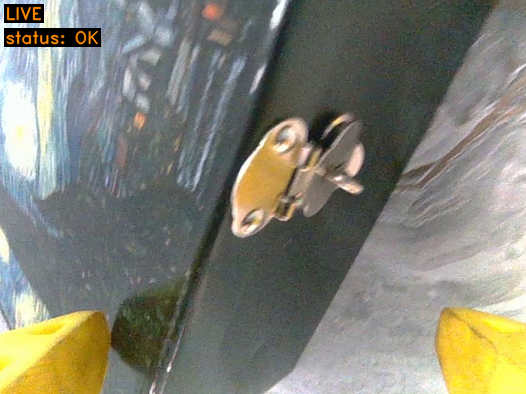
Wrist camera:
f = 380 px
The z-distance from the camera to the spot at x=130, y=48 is 73 millimetres.
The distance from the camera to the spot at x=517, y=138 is 105 millimetres.
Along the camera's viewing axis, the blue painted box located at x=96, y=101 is 84 millimetres out.
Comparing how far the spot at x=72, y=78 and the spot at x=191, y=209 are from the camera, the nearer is the spot at x=191, y=209.
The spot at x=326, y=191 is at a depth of 84 millimetres.
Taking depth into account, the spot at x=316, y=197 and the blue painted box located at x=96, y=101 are 53 millimetres apart.
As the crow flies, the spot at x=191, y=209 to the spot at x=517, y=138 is 94 millimetres.
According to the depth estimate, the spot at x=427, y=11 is 77 millimetres from the camera.
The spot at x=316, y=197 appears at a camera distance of 82 millimetres.
